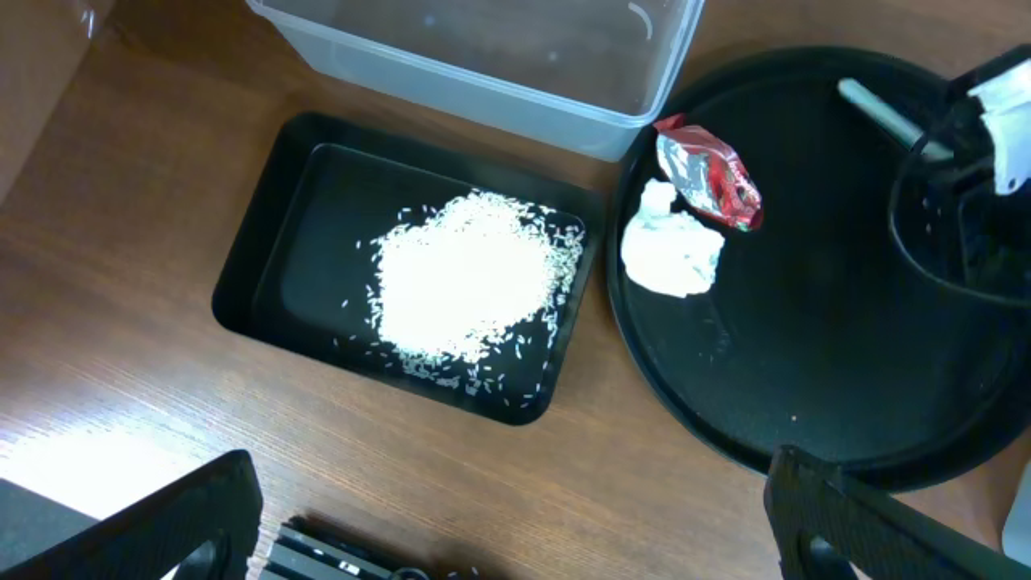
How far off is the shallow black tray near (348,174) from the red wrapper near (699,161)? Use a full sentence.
The distance from the red wrapper near (699,161) to the shallow black tray near (348,174) is 11.4 inches.
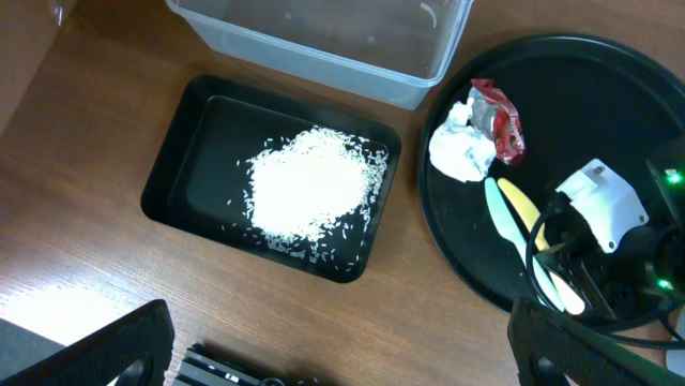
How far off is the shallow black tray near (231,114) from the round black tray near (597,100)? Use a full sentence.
The distance from the round black tray near (597,100) to the shallow black tray near (231,114) is 18.5 inches.
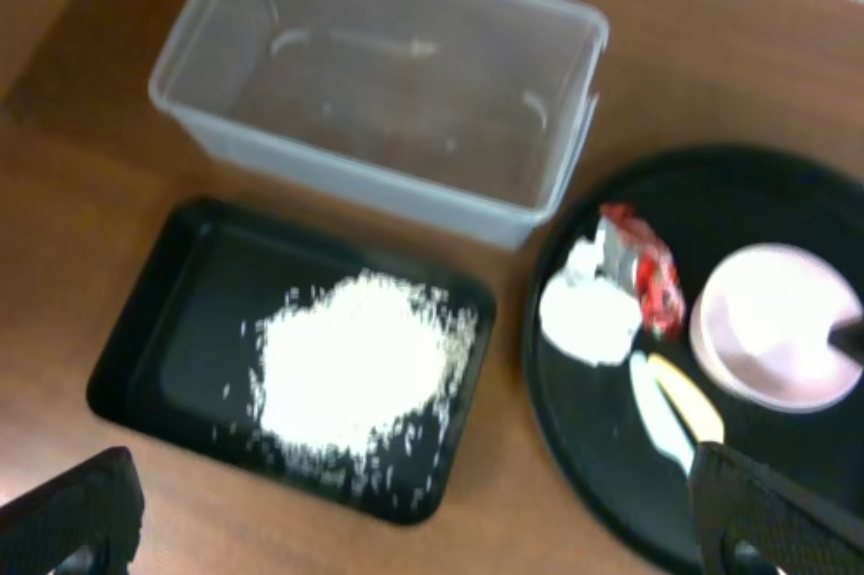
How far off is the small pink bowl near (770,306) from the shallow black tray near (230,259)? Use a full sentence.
The distance from the shallow black tray near (230,259) to the small pink bowl near (770,306) is 17.5 inches.
